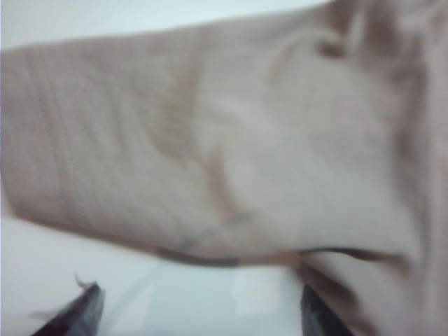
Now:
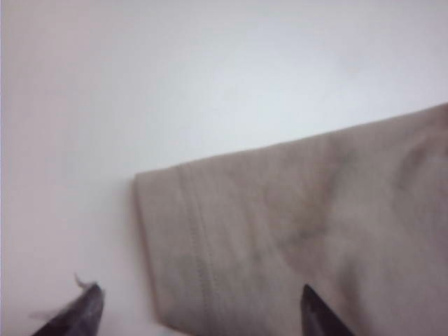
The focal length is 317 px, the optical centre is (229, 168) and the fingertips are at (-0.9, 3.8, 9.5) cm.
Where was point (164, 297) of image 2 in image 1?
[12, 183]
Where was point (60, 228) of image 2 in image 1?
out of view
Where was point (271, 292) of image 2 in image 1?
[137, 175]
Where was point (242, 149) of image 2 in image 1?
[103, 33]
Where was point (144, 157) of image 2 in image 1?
out of view
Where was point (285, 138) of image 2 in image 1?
[153, 26]
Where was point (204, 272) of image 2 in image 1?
[60, 156]
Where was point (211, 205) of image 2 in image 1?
[66, 88]
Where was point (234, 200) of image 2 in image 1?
[95, 84]
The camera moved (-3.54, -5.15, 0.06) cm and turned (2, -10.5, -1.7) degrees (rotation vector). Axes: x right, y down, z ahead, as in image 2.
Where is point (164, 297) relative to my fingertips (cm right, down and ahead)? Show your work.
In image 1: (12, 183)
Lens distortion: small
Without the rotation = (12, 183) rotated by (-2, 10.5, 1.7) degrees = (88, 187)
Parallax in y = 187 - 297 = -110 px
Pixels from centre = 187 - 168 = 19 px
Depth = (focal length × move down - pixels from centre × move ahead) / parallax = (317 × (-5.15) - 19 × 0.06) / (-110) = (-1632.55 - 1.14) / (-110) = -1633.69 / (-110) = 14.9 cm
Right of the camera = (x - centre x) × depth / focal length = (164 - 229) × 14.9 / 317 = -3.1 cm
Down from the camera = (y - centre y) × depth / focal length = (297 - 168) × 14.9 / 317 = 6.1 cm
From the fingertips = (right, down, depth) - fingertips = (-3.1, 6.1, 14.9) - (-0.9, 3.8, 9.5) = (-2.2, 2.3, 5.4) cm
Between the fingers? no
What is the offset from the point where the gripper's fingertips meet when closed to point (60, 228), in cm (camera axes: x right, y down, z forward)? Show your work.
In image 1: out of view, so can't triangulate
Depth ≈ 14.9 cm
Right of the camera = (x - centre x) × depth / focal length = (60 - 229) × 14.9 / 317 = -7.9 cm
Down from the camera = (y - centre y) × depth / focal length = (228 - 168) × 14.9 / 317 = 2.8 cm
From the fingertips = (right, down, depth) - fingertips = (-7.9, 2.8, 14.9) - (-0.9, 3.8, 9.5) = (-7.0, -1.0, 5.4) cm
Between the fingers? no
